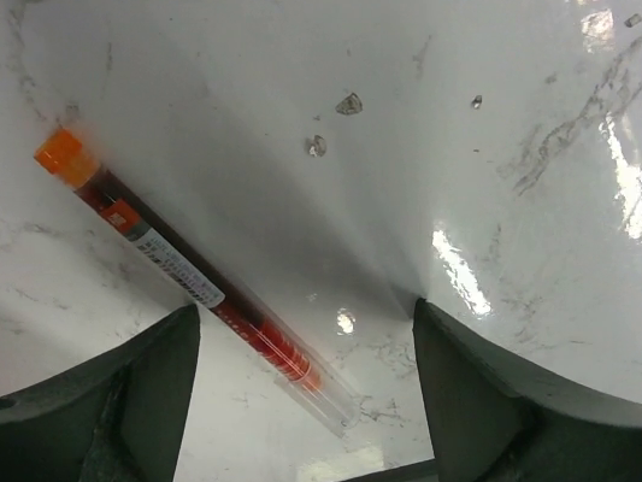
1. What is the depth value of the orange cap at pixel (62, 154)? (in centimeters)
10 cm.
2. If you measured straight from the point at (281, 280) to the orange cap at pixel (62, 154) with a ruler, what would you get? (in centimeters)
7 cm.
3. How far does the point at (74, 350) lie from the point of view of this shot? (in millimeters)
160 mm.
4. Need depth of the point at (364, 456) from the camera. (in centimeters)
22 cm.
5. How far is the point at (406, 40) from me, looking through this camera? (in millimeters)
94 mm.
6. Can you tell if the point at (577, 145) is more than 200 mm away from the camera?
No.
